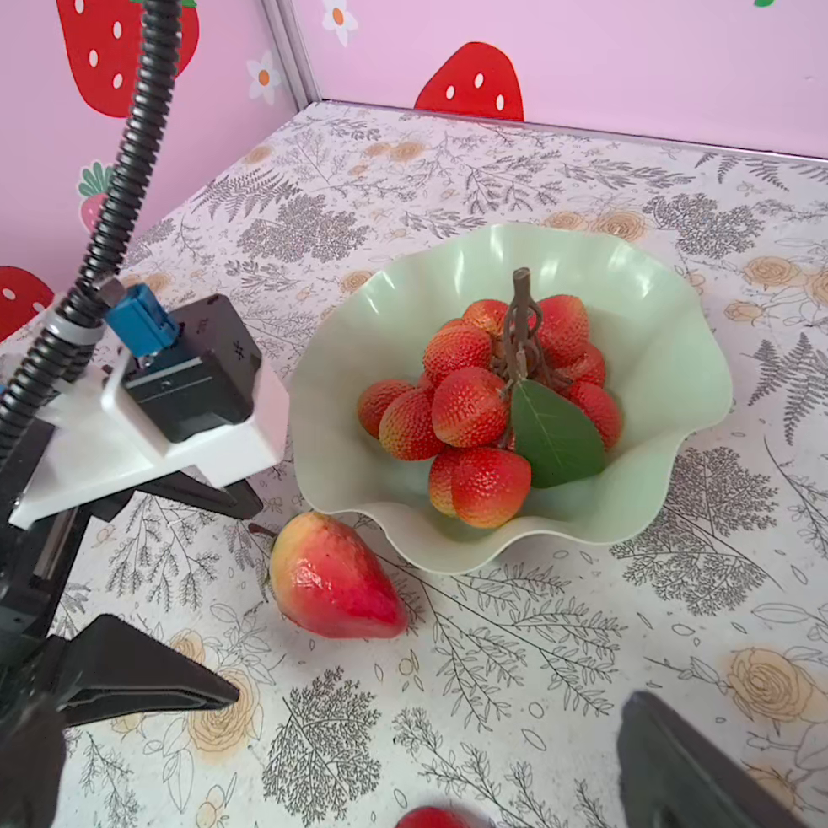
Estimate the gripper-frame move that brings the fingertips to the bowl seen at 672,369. Right 17.2cm; down 2.8cm; forward 20.2cm
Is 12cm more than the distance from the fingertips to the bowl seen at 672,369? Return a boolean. False
